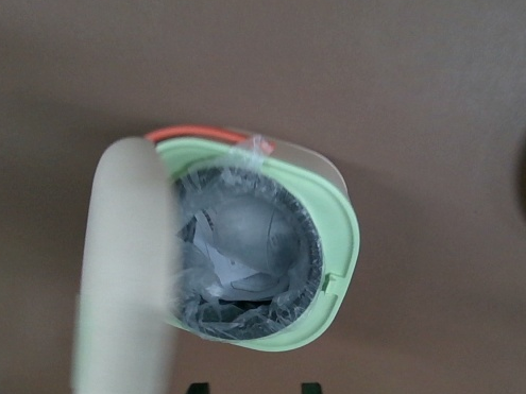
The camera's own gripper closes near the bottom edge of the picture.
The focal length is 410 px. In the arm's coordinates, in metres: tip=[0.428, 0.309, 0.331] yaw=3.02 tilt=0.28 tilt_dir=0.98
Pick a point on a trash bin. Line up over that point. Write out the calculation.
Trash bin: at (248, 246)
Where the gripper would land: (298, 245)
Error right in the picture ≈ -0.040 m
Error up in the picture ≈ -0.004 m
Picture right, in the arm's axes = (cos(yaw), sin(yaw)) = (cos(3.02), sin(3.02)) = (-0.993, 0.121)
Picture up, in the arm's axes = (-sin(yaw), cos(yaw)) = (-0.121, -0.993)
Move = error right · picture right + error up · picture up = -0.040 · (-0.993, 0.121) + (-0.004) · (-0.121, -0.993) = (0.040, -0.001) m
New position = tip + move = (0.428, 0.309) + (0.040, -0.001) = (0.468, 0.308) m
Distance to move = √(0.040² + (-0.001)²) = 0.040 m
Lined up to begin with (within 0.02 m)? 0.040 ≥ 0.02, so no
